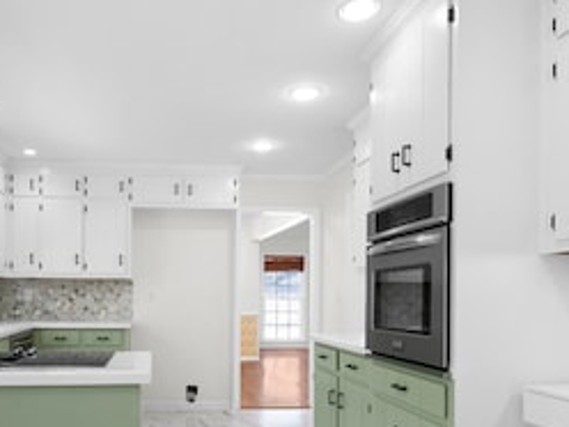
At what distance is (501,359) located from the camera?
2224 mm

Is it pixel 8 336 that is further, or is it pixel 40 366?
pixel 8 336

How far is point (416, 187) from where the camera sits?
2.60 meters

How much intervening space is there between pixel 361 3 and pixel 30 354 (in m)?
2.09

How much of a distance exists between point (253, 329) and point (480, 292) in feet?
25.5

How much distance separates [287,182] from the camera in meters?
6.10

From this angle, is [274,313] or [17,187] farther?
[274,313]

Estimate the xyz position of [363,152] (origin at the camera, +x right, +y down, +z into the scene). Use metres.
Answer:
(0.47, -0.36, 3.92)

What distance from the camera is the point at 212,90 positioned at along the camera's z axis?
3577 millimetres

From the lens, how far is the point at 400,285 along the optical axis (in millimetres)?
2618

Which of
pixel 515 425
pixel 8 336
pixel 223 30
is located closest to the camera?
pixel 515 425

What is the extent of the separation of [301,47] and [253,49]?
24 cm

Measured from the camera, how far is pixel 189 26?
2755 mm

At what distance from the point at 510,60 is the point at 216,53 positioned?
1.40m

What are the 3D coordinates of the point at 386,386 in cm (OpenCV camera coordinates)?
(47, 86, 271)

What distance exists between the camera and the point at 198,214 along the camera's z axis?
5.77 m

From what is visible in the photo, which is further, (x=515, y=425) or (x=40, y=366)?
(x=515, y=425)

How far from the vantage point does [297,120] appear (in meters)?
4.24

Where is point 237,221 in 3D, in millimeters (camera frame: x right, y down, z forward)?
(-519, 113, 5606)

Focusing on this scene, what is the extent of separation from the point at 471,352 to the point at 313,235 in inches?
152

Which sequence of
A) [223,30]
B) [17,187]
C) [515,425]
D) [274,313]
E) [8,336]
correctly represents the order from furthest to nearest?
1. [274,313]
2. [17,187]
3. [8,336]
4. [223,30]
5. [515,425]

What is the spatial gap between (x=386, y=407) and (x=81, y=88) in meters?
2.55

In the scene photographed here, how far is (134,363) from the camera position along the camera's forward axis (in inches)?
72.2
